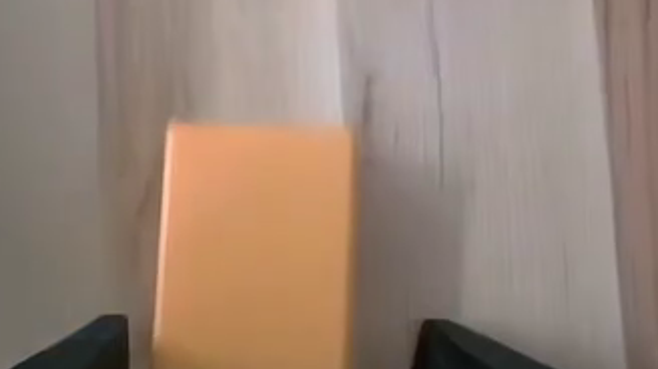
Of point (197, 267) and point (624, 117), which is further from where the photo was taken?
point (624, 117)

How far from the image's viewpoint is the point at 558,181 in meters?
0.107

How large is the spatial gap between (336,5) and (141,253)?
5.1cm

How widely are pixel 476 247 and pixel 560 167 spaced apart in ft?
0.059

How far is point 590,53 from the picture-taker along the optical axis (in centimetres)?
11.1

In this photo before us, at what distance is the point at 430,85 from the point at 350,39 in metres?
0.015

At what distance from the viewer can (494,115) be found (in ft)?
0.355

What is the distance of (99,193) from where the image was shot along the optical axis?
102mm

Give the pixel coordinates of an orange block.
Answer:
(253, 321)

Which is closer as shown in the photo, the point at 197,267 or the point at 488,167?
the point at 197,267

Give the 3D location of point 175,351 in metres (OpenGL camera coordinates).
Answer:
(-0.021, -0.023, -0.084)

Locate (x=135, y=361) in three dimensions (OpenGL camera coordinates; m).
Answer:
(-0.031, -0.028, -0.099)

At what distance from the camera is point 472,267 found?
4.12 inches

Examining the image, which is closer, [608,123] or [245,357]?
[245,357]

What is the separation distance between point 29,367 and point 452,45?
0.262 ft

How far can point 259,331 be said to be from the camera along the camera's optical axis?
8.6cm

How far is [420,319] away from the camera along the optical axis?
103 mm

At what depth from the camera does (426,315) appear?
103mm
